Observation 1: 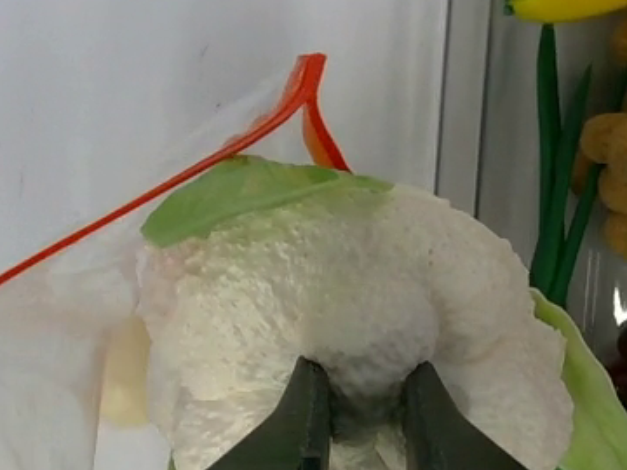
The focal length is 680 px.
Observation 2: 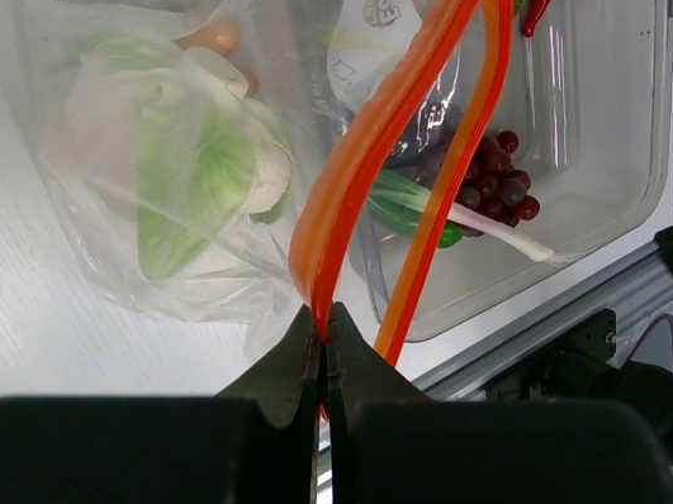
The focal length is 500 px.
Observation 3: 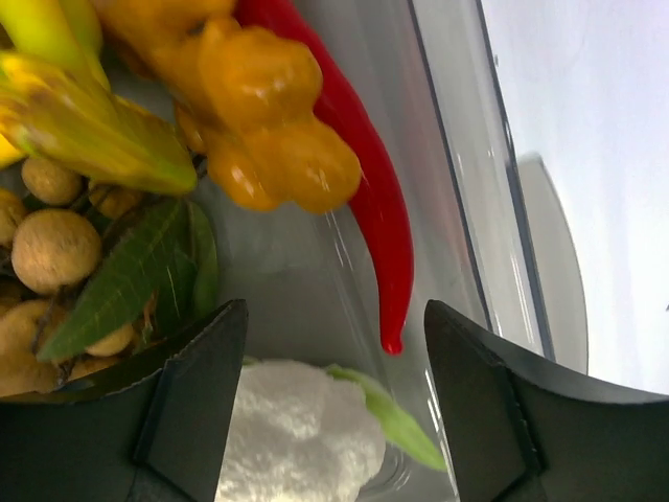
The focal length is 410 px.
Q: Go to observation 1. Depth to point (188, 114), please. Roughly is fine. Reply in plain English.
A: Point (188, 114) lies at roughly 0.41 m from the camera.
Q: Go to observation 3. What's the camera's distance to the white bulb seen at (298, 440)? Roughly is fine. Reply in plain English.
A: The white bulb seen at (298, 440) lies at roughly 0.16 m from the camera.
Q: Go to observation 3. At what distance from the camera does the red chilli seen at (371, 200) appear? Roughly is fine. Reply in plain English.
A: The estimated depth of the red chilli seen at (371, 200) from the camera is 0.17 m.
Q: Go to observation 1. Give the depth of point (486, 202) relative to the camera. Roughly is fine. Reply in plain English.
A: The distance between the camera and point (486, 202) comes out to 0.33 m.
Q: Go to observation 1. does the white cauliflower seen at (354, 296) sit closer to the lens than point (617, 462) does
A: yes
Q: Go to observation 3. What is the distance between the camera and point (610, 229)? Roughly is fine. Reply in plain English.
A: The depth at point (610, 229) is 0.22 m.
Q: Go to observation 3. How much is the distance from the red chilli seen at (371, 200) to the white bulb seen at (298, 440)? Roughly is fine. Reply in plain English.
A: The estimated distance from the white bulb seen at (298, 440) to the red chilli seen at (371, 200) is 0.10 m.
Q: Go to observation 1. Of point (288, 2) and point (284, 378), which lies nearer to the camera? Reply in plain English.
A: Of the two, point (288, 2) and point (284, 378), the one nearest the camera is point (284, 378).
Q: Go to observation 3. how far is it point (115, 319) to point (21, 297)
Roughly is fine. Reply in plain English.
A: The estimated distance from point (21, 297) to point (115, 319) is 0.05 m.
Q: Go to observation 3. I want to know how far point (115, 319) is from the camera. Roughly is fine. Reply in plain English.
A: The range from the camera to point (115, 319) is 0.14 m.
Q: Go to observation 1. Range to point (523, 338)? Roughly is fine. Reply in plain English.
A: The camera is separated from point (523, 338) by 0.16 m.
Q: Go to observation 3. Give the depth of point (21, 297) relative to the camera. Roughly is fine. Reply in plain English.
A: The camera sees point (21, 297) at a depth of 0.16 m.
